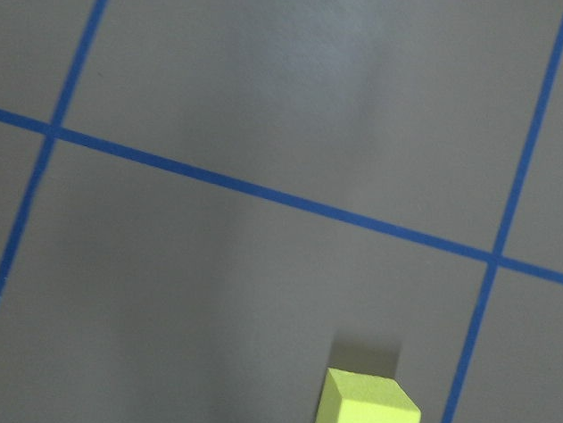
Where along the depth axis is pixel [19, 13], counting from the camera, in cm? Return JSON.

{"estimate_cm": 33.8}

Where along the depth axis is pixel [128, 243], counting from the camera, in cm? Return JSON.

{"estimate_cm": 34.5}

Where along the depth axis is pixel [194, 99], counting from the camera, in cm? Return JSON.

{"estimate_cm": 34.9}

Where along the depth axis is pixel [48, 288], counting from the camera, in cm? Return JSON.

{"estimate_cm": 33.9}

